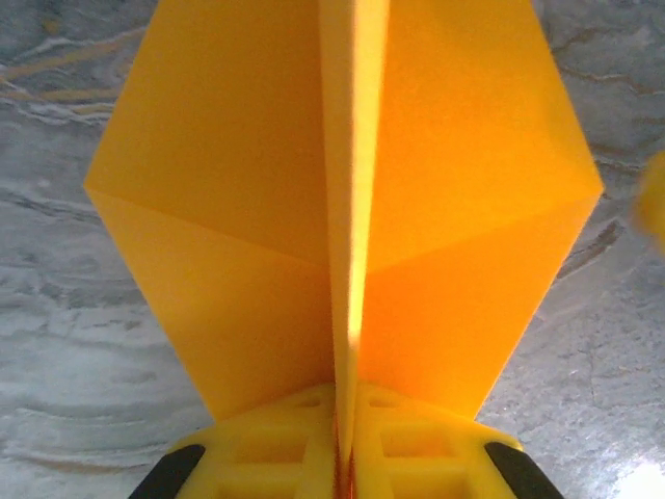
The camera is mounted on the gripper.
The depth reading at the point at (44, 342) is 3 inches.
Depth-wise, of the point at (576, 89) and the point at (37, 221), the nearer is the point at (37, 221).
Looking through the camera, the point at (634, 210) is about 4 inches away.
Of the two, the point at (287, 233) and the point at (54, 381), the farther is the point at (54, 381).
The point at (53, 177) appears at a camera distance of 3 inches.
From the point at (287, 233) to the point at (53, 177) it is 2 inches.
